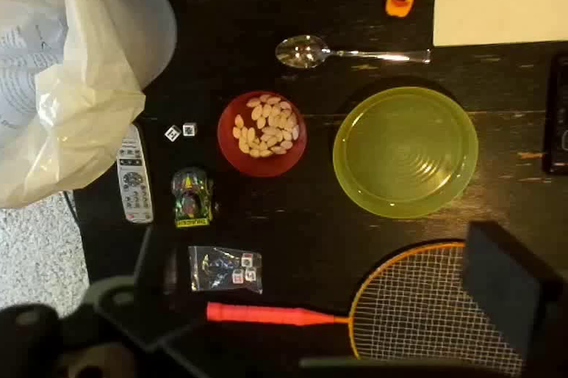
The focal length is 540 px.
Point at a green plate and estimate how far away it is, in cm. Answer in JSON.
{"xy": [407, 136], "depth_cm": 73.5}
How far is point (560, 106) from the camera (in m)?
0.672
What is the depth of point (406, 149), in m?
0.742
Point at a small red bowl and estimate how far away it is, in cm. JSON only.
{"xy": [266, 167], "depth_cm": 78.9}
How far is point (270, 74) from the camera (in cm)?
74.2
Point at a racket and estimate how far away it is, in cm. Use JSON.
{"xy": [416, 319], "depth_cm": 84.2}
